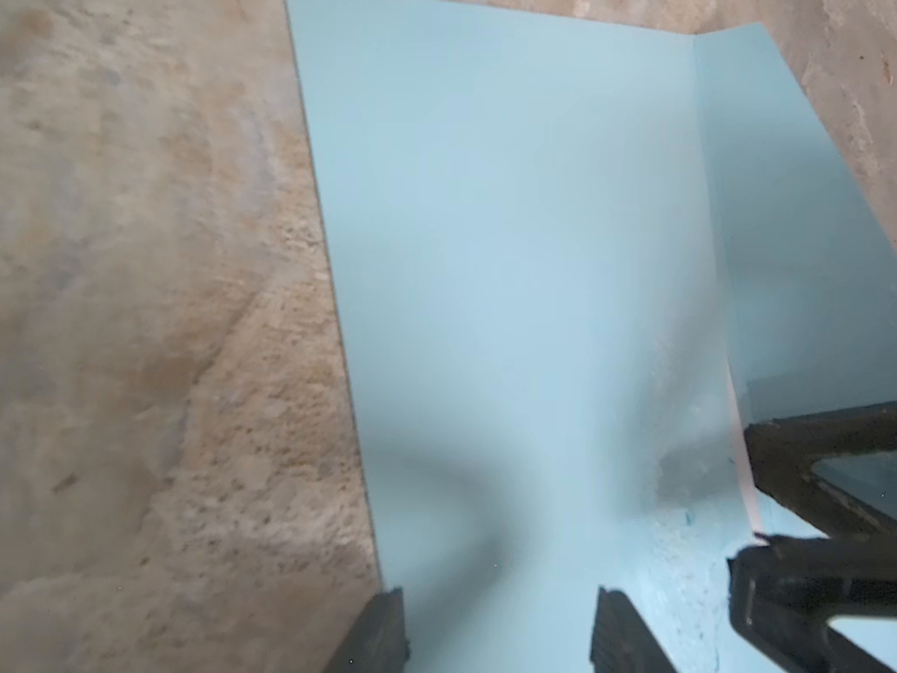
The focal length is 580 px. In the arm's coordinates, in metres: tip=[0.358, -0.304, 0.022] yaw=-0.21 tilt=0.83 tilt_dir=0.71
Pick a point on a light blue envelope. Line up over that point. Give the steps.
Light blue envelope: at (619, 269)
Going straight down, the gripper lands at: (455, 601)
Error right in the image ≈ 0.040 m
Error up in the image ≈ 0.061 m
Image right, in the arm's axes = (cos(yaw), sin(yaw)) = (cos(-0.21), sin(-0.21)) = (0.978, -0.208)
Image up, in the arm's axes = (-sin(yaw), cos(yaw)) = (0.208, 0.978)
Move = error right · image right + error up · image up = 0.040 · (0.978, -0.208) + 0.061 · (0.208, 0.978) = (0.052, 0.051) m
Goal = tip + move = (0.358, -0.304) + (0.052, 0.051) = (0.410, -0.253) m
Distance to move = √(0.052² + 0.051²) = 0.073 m
Lined up to begin with (within 0.02 m)? 0.073 ≥ 0.02, so no
